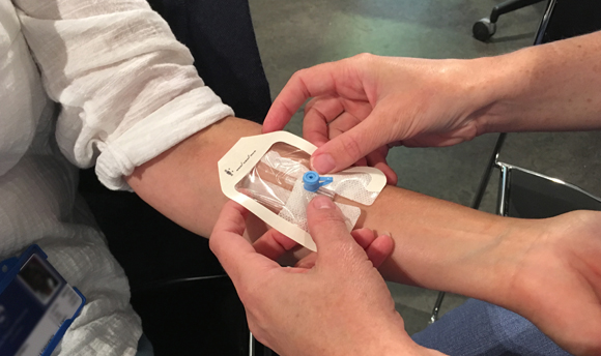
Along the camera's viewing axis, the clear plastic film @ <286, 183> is 13.2 inches out.
